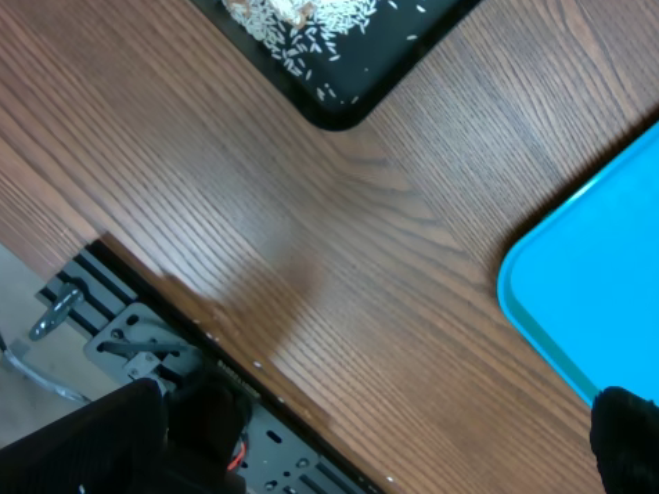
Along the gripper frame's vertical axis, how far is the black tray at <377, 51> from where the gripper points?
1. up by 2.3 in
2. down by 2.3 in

1.

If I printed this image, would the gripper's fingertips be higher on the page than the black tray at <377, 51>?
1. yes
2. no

2.

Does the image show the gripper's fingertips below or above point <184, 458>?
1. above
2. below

1.

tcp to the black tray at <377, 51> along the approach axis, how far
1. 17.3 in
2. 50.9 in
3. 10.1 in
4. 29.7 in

3.

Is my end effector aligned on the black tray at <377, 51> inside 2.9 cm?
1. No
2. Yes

1.

